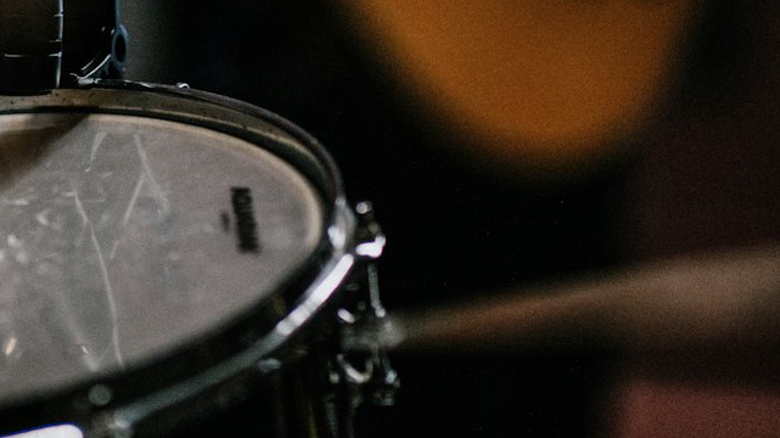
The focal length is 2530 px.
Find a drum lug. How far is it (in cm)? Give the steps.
Location: (358, 316)
Edges: (362, 403), (365, 203)
Span in the image = √((365 - 362)² + (403 - 203)²) = 200 px
Actual span ≈ 7.1 cm
Distance = focal length · actual span / span in the image = 2530 · 7.1 / 200 = 89.8 cm
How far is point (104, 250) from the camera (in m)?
0.887
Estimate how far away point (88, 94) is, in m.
0.938
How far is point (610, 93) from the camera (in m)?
1.618
